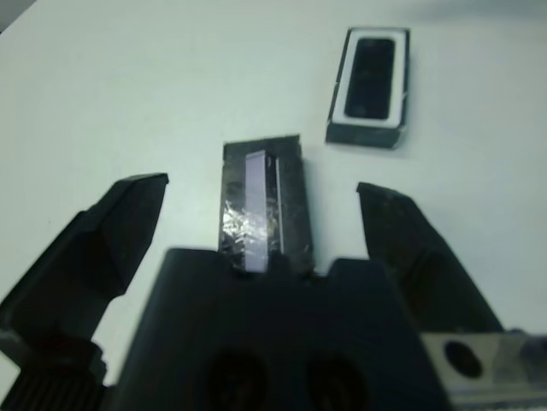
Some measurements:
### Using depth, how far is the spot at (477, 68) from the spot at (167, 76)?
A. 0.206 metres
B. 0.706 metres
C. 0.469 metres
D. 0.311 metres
D.

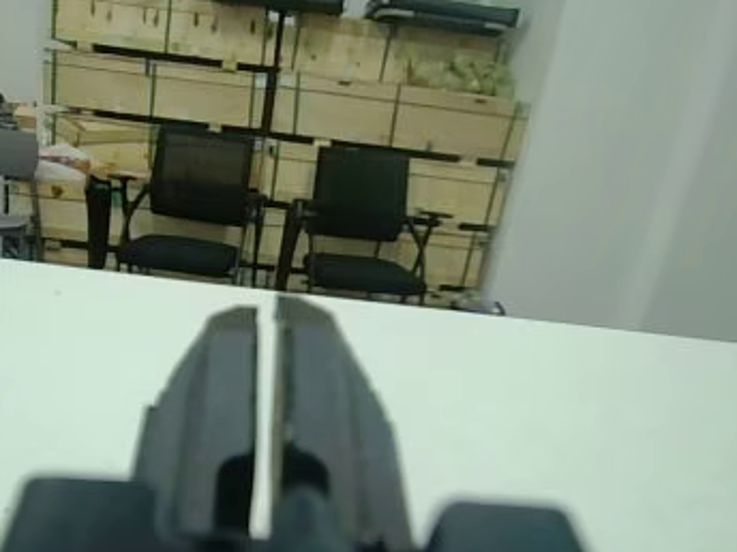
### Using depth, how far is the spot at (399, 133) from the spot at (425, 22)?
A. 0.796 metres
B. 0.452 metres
B.

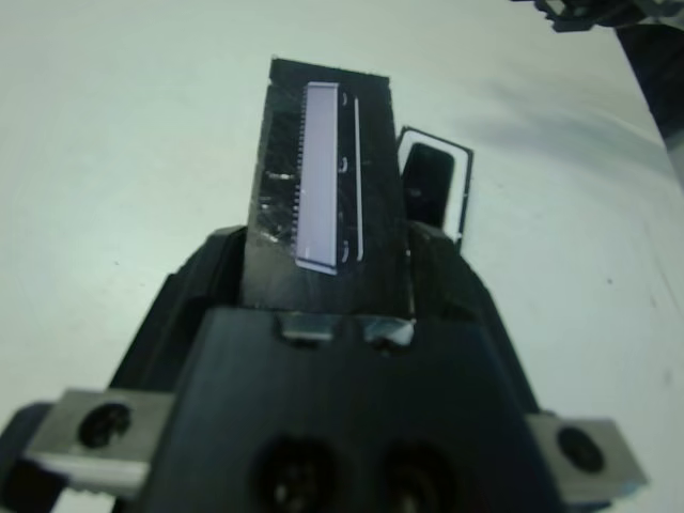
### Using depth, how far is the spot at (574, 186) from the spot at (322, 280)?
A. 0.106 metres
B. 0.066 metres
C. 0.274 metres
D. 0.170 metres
C.

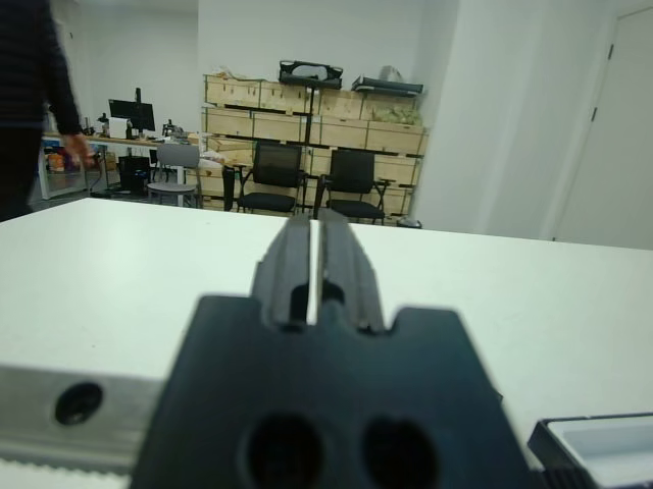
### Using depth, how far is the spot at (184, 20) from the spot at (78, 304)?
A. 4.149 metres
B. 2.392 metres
A.

